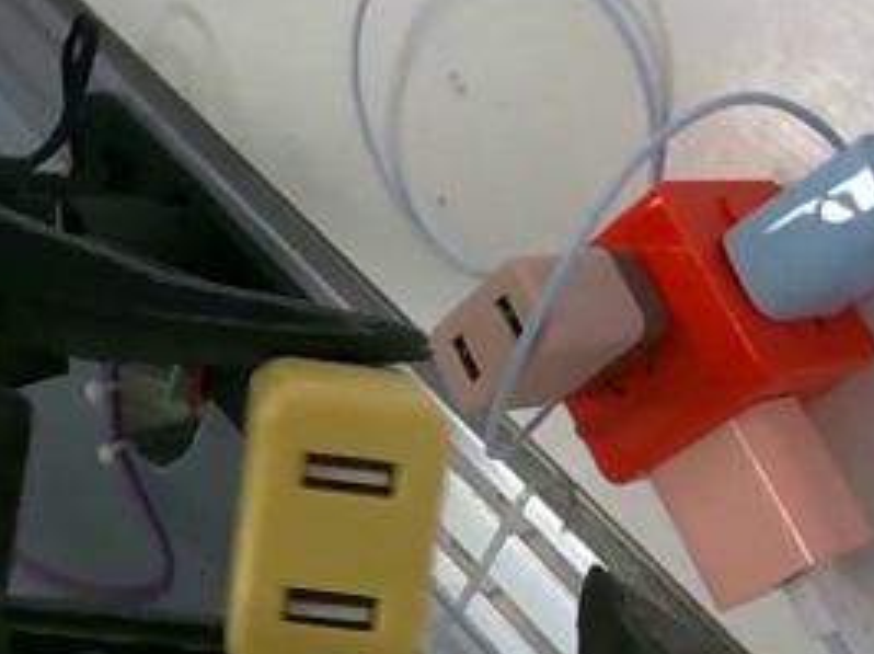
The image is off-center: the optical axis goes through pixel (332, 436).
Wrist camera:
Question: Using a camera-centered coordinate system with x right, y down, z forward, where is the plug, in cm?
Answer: (0.0, 1.2, 17.4)

